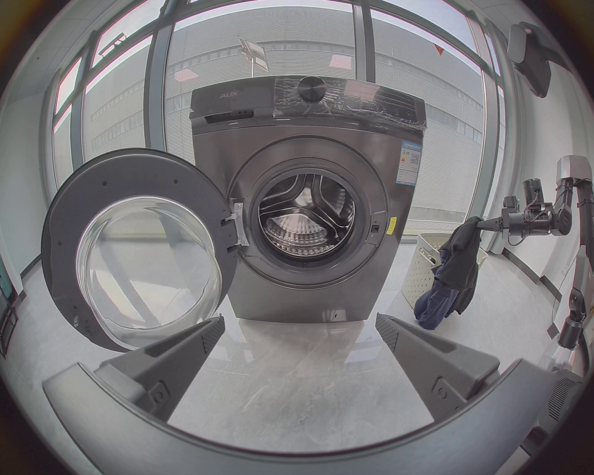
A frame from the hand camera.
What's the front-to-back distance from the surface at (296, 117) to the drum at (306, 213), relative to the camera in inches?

16.1 inches

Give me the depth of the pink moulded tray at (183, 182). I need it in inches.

Pink moulded tray not visible

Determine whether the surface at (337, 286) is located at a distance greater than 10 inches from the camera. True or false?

True

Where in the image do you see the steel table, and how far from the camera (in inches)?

Not in frame

